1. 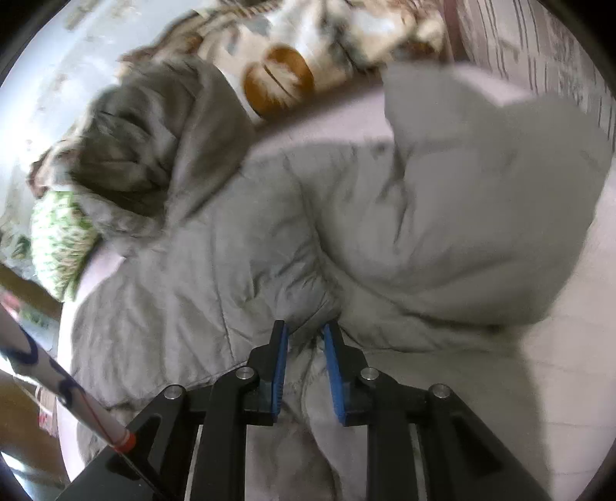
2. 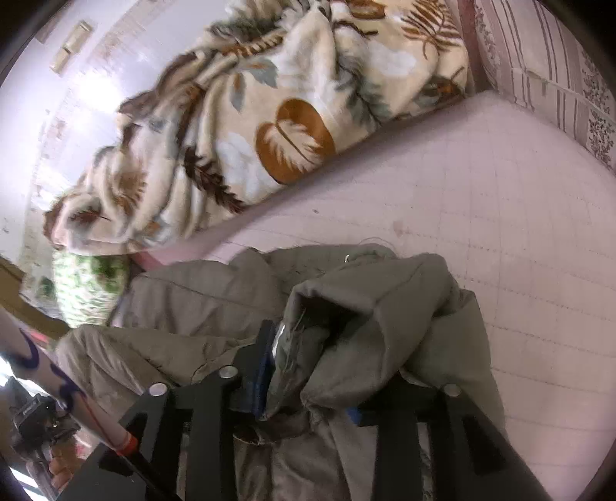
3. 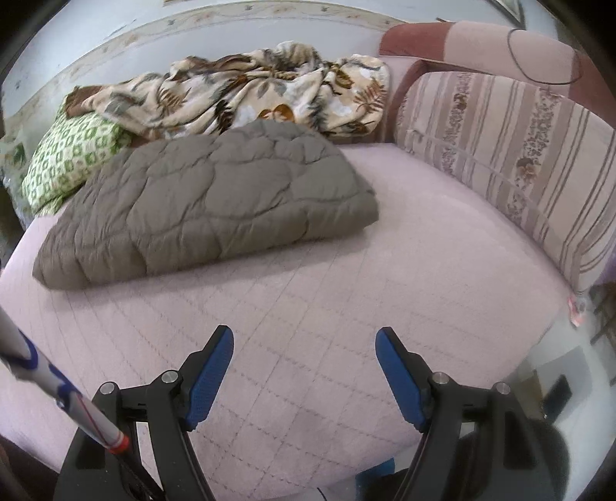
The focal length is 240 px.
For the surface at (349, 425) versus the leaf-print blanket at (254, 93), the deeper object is the leaf-print blanket at (254, 93).
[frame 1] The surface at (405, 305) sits 12.1cm from the camera.
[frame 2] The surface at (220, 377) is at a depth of 7.3cm.
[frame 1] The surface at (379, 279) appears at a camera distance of 13.0cm.
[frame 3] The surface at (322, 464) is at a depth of 13.3cm.
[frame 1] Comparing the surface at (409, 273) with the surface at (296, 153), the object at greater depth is the surface at (296, 153).
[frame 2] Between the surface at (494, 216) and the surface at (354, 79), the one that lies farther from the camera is the surface at (354, 79).
